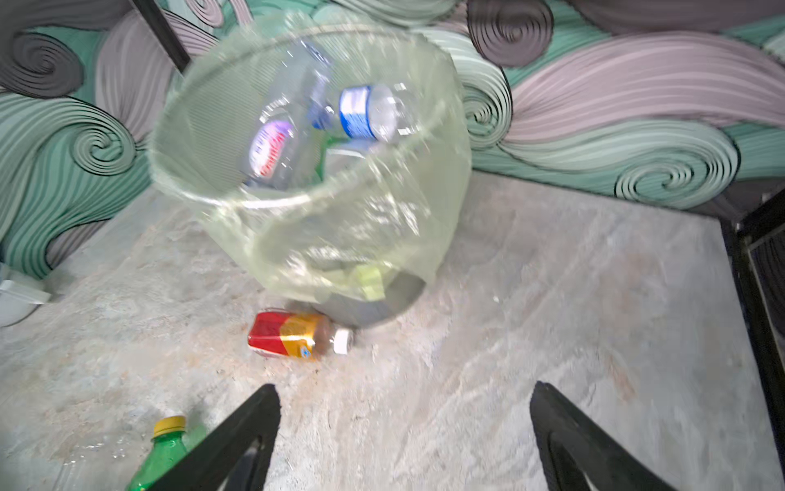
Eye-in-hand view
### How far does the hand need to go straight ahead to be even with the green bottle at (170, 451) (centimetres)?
Approx. 12.1 cm.

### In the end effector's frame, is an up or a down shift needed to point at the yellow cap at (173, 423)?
Down.

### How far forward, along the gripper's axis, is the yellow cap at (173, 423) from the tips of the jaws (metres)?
Approx. 0.143 m.

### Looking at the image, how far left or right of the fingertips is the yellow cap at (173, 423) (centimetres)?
Left 27.6 cm.

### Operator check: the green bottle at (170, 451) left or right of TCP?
Left.

